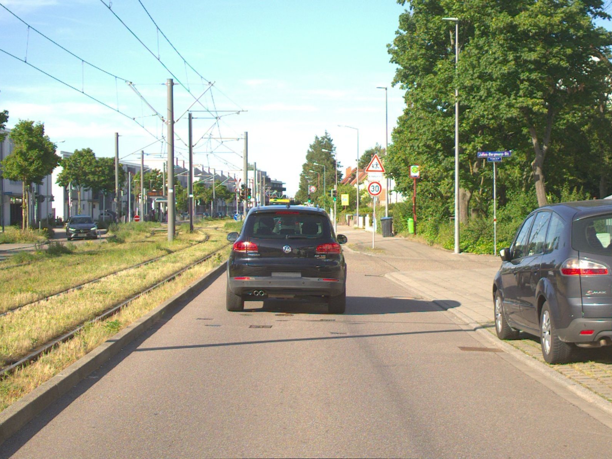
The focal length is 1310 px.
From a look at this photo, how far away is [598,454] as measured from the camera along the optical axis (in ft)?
27.7

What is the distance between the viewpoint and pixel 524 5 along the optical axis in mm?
45392

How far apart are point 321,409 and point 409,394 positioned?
1110 millimetres

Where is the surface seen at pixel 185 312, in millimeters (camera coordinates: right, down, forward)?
(-1826, 1255, 19903)

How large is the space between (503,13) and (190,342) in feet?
105

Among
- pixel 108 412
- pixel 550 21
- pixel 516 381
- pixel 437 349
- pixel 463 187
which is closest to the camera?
pixel 108 412

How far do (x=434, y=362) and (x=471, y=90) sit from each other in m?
36.3

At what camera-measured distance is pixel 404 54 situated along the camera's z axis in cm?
5173

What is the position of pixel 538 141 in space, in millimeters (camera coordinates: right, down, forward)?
(9202, -3465, 51790)

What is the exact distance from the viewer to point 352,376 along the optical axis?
41.0ft

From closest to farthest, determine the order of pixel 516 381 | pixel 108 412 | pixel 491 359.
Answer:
pixel 108 412 → pixel 516 381 → pixel 491 359

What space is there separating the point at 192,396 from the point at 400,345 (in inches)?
198

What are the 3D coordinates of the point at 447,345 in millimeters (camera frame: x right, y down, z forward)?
(1683, 1366, 15592)

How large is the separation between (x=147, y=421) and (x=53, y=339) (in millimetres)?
6107

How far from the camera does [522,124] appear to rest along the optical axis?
5357 centimetres

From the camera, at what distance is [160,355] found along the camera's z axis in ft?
46.1

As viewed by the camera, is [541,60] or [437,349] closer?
[437,349]

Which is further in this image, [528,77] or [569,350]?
[528,77]

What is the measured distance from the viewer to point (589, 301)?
1244cm

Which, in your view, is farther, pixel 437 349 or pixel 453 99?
pixel 453 99

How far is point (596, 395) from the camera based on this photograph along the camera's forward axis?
11262mm

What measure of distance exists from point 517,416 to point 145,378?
367 centimetres

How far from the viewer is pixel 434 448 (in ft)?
28.6
